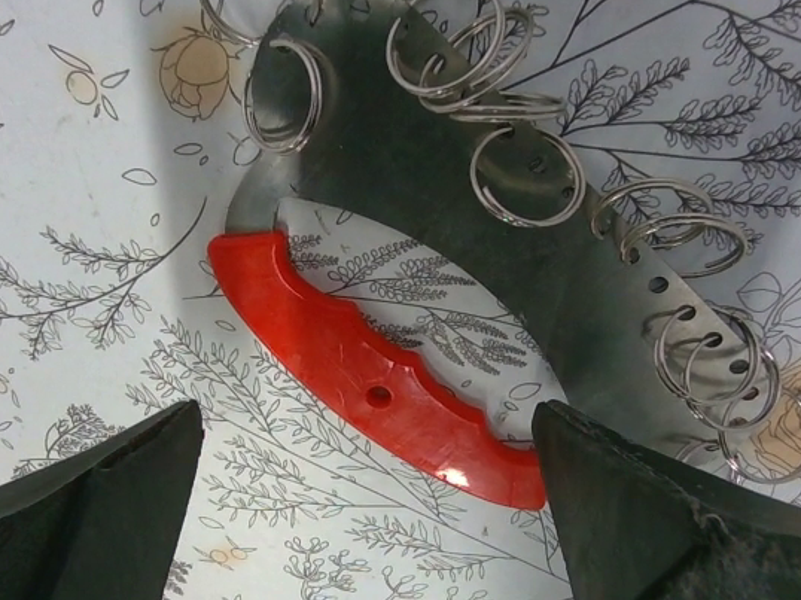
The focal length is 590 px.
<question>Looking at the image, is the cloth at (73, 149) situated on the gripper's left or right?</question>
<answer>left</answer>
<question>Determine if the end effector, advanced 9.3 centimetres along its pointing direction, would still be short of the cloth at (73, 149). Yes or no?</question>
<answer>no</answer>
<question>How far forward until the jaws are level with the dull grey metal plate at (384, 160), in cm? No need to be exact.</question>
<answer>4 centimetres</answer>
